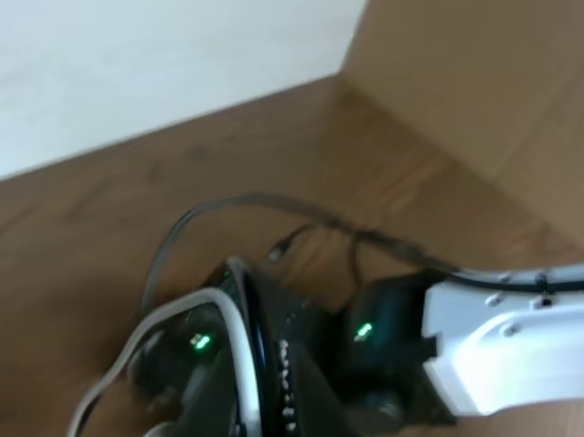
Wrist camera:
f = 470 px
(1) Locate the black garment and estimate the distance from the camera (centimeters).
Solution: I can't tell, because I don't see any black garment.
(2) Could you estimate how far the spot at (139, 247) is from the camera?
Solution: 59.7 cm
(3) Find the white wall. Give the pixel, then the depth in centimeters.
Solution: (17, 45), 50.0 cm
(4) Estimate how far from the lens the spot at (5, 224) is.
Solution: 55.9 cm
